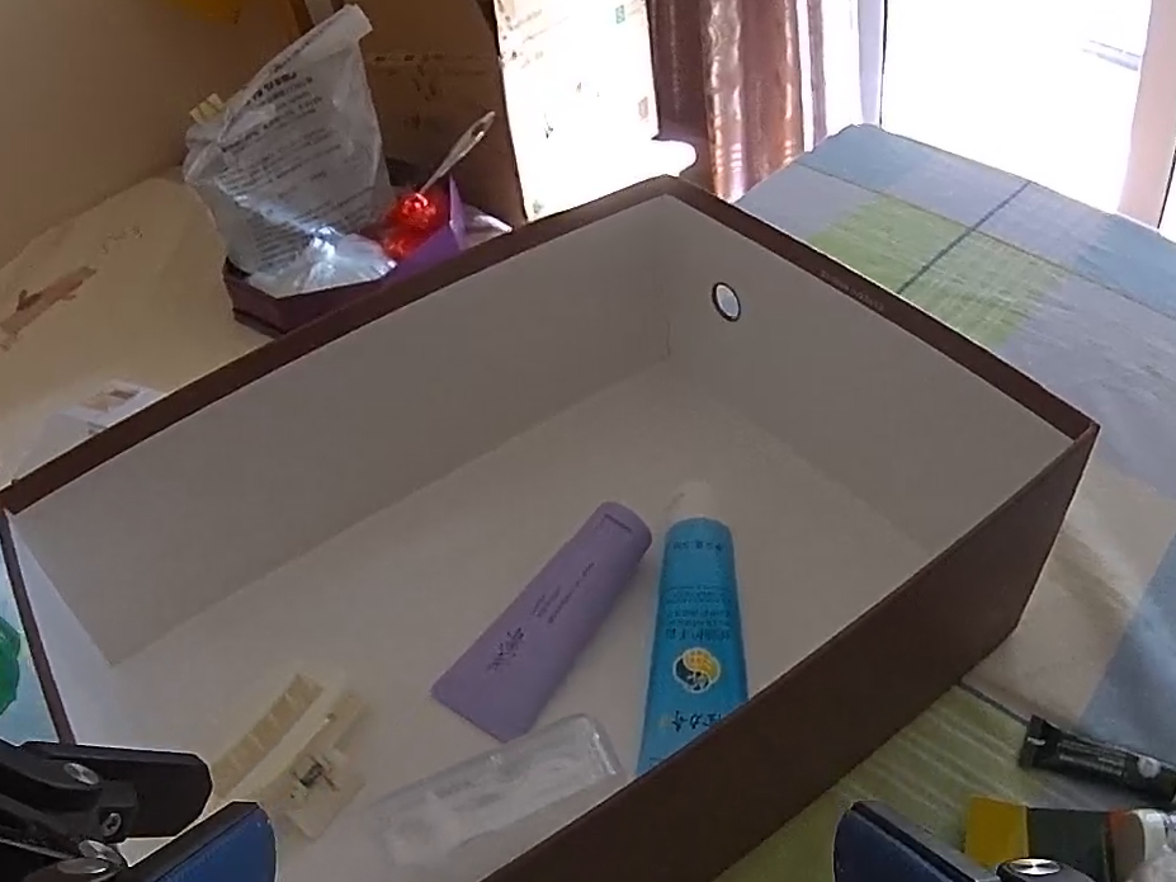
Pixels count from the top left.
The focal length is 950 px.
1. If the purple tube at [501, 682] rolls and bumps the blue tube at [699, 647], does the blue tube at [699, 647] get pushed right or left as the camera sees it?
Right.
2. A bar sliding in from the right side of the image would reach which one last, the purple tube at [501, 682] or the blue tube at [699, 647]?
The purple tube.
